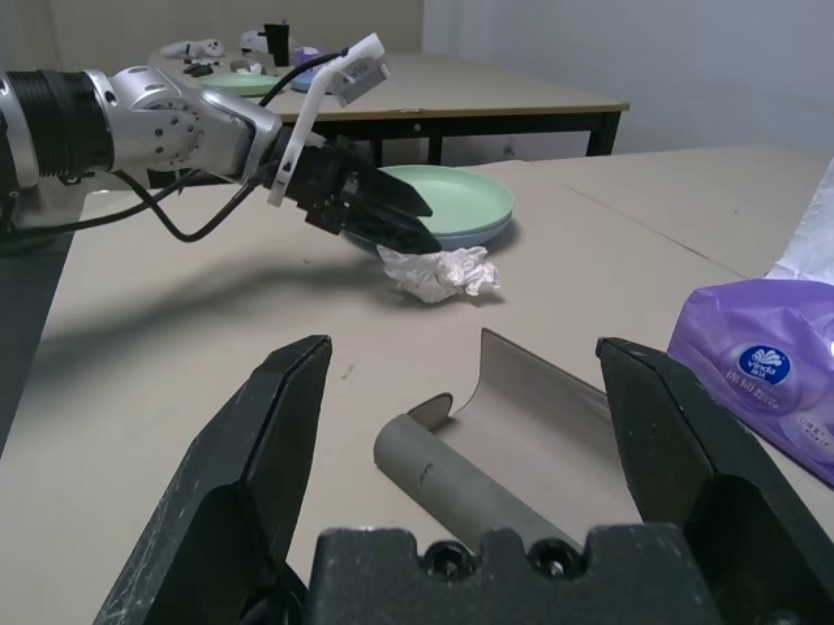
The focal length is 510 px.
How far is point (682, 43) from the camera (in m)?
1.50
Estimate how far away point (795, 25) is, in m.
1.24
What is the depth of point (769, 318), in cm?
29.0
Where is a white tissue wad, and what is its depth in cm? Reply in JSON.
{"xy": [438, 276], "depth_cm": 39.6}
